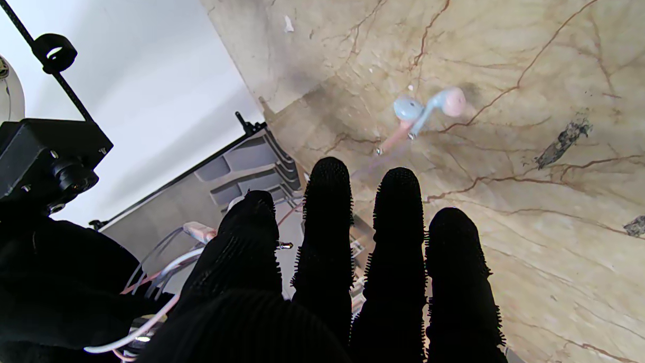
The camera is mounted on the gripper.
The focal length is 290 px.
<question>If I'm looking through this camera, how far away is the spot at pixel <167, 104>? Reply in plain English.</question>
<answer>Seen from the camera, the spot at pixel <167, 104> lies at a depth of 137.2 centimetres.</answer>
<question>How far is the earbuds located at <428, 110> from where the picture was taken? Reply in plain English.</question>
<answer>Along the camera's viewing axis, the earbuds located at <428, 110> is 24.1 centimetres out.</answer>
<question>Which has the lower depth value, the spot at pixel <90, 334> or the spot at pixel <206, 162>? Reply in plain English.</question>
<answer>Of the spot at pixel <90, 334> and the spot at pixel <206, 162>, the lower depth value goes to the spot at pixel <90, 334>.</answer>
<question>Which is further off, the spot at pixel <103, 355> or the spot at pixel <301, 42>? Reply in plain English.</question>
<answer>Ranking the spot at pixel <103, 355> and the spot at pixel <301, 42> by depth, the farther comes out as the spot at pixel <301, 42>.</answer>
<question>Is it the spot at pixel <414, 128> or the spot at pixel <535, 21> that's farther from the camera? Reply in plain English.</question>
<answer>Between the spot at pixel <414, 128> and the spot at pixel <535, 21>, the one lying at greater depth is the spot at pixel <414, 128>.</answer>
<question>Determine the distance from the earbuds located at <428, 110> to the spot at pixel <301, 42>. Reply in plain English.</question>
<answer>The straight-line distance between the earbuds located at <428, 110> and the spot at pixel <301, 42> is 19.8 centimetres.</answer>
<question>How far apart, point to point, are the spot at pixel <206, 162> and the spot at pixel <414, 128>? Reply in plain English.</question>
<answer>Measured in 3D, the distance from the spot at pixel <206, 162> to the spot at pixel <414, 128> is 80.8 centimetres.</answer>
